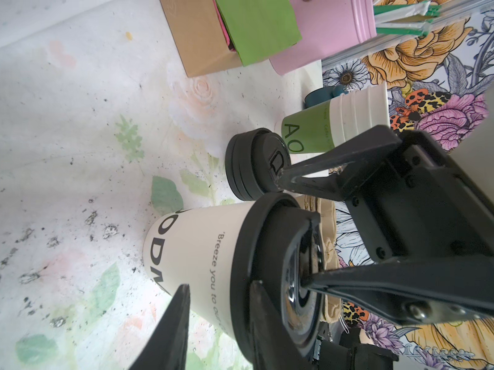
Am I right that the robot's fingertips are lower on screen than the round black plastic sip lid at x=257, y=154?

Yes.

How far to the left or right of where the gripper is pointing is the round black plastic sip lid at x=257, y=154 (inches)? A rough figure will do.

Taken left-right from the claw, the round black plastic sip lid at x=257, y=154 is located 2 inches to the right.

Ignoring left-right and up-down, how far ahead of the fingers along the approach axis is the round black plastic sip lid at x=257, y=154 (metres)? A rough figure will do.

Only counting the approach direction, the round black plastic sip lid at x=257, y=154 is forward of the fingertip plane by 0.17 metres.

